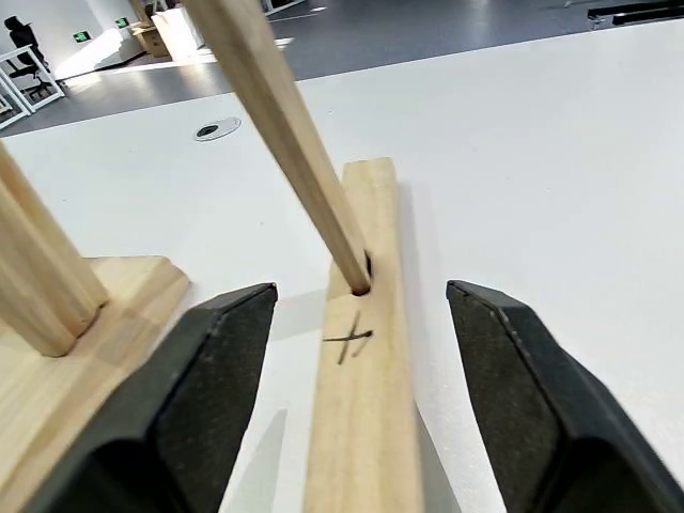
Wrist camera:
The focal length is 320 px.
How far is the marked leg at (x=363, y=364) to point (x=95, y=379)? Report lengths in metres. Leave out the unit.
0.142
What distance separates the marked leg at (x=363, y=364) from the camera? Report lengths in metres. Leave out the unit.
0.118
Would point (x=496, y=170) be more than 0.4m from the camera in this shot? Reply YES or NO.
NO
